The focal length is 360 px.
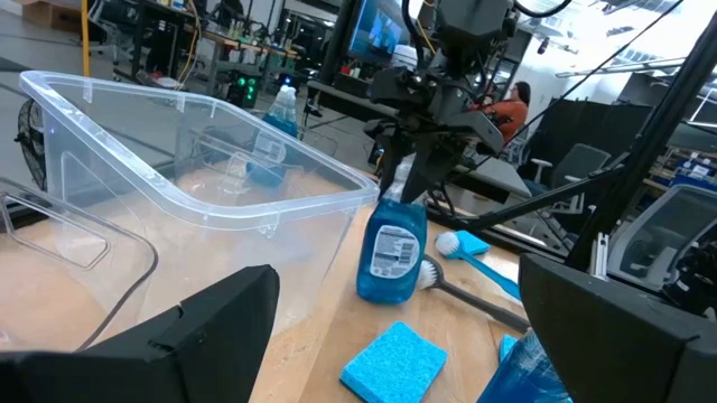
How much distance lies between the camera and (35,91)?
0.806ft

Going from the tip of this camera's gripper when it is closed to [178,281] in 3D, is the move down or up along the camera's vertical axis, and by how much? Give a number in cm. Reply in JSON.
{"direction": "down", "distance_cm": 2.4}

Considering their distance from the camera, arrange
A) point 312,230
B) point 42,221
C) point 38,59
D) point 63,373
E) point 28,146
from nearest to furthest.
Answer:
point 63,373 → point 312,230 → point 42,221 → point 28,146 → point 38,59

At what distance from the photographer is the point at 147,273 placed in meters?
0.192

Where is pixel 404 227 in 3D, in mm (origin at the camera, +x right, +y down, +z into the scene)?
(46, 23, 384)

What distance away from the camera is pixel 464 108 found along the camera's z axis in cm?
38.5

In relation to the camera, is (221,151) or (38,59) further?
(38,59)

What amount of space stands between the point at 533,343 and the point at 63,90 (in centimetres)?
39.8

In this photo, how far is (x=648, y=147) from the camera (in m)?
0.668

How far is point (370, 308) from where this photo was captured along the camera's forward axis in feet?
1.330

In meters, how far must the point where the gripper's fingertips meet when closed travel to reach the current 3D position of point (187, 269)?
0.144

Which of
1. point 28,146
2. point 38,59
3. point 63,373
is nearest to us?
point 63,373

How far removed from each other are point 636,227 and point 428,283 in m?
2.754

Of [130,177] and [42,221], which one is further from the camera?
[42,221]

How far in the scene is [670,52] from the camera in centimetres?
400.7

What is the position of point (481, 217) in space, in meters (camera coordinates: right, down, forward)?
(0.251, 0.025, 0.757)

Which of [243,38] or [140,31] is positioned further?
[243,38]

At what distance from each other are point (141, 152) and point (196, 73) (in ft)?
12.942

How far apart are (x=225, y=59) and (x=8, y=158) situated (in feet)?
7.944

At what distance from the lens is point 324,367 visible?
1.000 feet

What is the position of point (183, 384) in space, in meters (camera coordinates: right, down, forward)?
(-0.030, 0.031, 0.061)

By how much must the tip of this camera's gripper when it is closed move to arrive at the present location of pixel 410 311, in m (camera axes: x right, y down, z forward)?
(0.048, 0.105, 0.315)

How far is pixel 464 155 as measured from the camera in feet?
1.248

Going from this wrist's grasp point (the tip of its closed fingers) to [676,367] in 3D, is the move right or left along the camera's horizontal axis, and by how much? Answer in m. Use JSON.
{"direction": "right", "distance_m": 0.041}

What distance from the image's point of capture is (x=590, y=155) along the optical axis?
3.521 metres

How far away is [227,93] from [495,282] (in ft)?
13.407

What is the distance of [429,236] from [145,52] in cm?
402.5
